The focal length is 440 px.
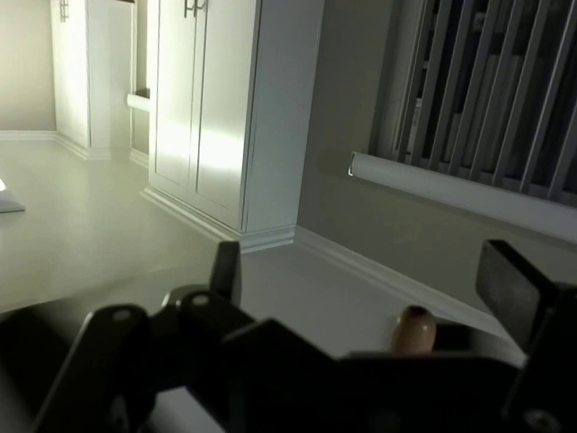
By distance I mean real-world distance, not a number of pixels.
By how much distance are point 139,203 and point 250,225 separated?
2.685 feet

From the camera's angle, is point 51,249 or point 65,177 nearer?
point 51,249

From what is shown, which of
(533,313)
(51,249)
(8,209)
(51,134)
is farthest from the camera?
(51,134)

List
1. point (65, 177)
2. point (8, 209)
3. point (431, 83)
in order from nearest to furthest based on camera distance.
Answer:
point (431, 83) < point (8, 209) < point (65, 177)

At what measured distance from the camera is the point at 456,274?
146.2 centimetres

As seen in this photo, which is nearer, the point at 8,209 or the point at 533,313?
the point at 533,313

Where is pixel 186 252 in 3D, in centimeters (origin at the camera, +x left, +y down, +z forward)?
(42.0, 14.7, 180.7)

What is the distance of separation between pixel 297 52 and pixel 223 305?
1824 millimetres

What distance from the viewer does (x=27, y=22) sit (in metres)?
3.414

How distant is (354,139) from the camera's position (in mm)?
1757

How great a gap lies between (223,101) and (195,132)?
26.3 centimetres

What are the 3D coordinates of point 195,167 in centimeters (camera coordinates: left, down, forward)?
(44.2, -23.1, 207.2)

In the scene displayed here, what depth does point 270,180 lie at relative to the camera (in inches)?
73.95

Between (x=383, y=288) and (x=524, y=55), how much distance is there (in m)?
0.883

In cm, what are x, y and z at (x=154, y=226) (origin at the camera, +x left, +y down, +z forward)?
(63.3, 4.7, 206.3)

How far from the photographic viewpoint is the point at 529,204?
1238 millimetres

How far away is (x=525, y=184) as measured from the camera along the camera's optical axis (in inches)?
50.90

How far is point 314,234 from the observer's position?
1.950 m

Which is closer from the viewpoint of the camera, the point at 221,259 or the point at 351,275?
the point at 221,259

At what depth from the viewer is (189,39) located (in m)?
1.999

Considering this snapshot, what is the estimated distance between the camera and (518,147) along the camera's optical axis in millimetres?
1315

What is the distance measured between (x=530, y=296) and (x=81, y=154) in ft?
11.784

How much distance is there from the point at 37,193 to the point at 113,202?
1.341 feet
